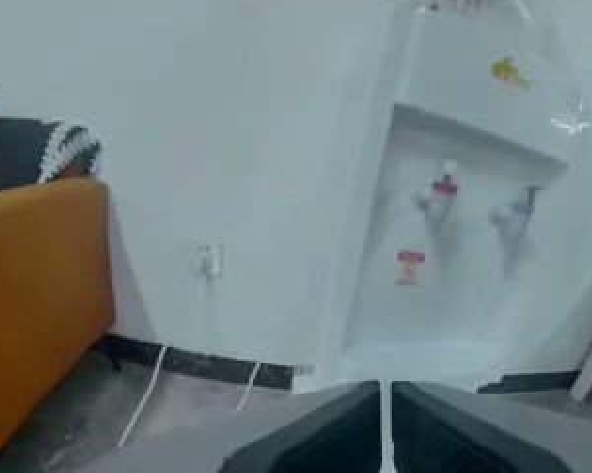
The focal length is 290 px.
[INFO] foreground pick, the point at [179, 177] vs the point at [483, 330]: the point at [483, 330]
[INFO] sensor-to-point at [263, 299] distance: 0.738 meters
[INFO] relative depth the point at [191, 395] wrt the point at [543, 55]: 0.328 meters
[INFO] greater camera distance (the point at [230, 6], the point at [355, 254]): the point at [230, 6]
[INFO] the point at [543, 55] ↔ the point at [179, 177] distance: 0.904 meters
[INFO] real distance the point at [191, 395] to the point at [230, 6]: 0.952 meters
